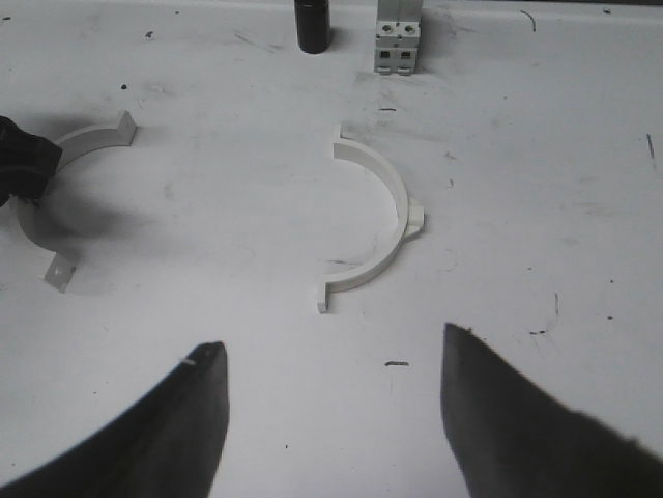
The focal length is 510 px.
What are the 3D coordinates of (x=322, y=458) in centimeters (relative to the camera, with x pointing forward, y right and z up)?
(31.8, -0.3, -13.7)

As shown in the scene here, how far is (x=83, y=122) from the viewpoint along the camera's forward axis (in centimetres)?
44.4

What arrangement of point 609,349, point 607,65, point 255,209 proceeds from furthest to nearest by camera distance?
point 607,65
point 255,209
point 609,349

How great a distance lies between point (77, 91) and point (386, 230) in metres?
0.30

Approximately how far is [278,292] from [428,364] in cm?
11.6

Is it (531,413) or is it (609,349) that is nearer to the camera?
(531,413)

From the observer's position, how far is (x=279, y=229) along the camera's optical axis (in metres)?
0.39

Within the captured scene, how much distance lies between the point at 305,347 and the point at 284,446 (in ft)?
0.21

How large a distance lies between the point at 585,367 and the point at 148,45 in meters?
0.45

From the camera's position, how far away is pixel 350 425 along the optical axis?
325mm

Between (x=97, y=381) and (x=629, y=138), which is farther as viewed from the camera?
(x=629, y=138)

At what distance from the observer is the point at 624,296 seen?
0.36m

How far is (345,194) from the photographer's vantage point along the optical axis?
402 millimetres

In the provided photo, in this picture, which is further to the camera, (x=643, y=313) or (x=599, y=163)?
(x=599, y=163)

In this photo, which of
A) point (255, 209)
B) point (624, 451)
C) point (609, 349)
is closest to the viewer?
point (624, 451)

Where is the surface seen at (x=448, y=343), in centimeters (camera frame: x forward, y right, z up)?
(11.5, 2.7, -2.4)

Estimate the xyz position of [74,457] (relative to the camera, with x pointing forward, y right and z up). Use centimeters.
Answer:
(7.2, -3.5, -3.1)

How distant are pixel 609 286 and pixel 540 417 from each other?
1.067ft

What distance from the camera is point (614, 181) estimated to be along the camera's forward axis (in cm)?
39.7

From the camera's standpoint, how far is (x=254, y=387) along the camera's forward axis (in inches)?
13.33

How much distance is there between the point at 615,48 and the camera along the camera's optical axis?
457mm

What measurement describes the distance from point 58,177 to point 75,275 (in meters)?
0.09

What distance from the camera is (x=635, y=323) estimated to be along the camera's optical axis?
0.35 metres
